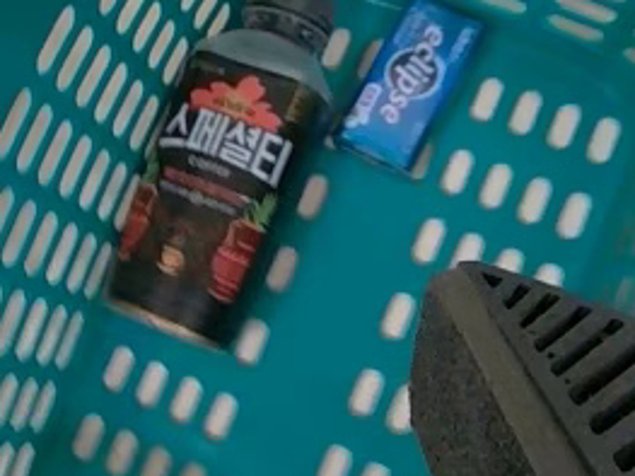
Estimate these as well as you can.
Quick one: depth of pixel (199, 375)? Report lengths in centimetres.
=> 44.4 centimetres
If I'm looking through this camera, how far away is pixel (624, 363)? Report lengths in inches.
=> 4.0 inches
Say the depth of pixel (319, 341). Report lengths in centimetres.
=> 44.5 centimetres
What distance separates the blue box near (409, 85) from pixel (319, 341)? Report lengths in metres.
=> 0.124 metres
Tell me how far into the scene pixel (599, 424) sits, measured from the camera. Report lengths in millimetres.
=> 95 millimetres
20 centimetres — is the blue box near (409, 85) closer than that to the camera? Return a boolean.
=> false
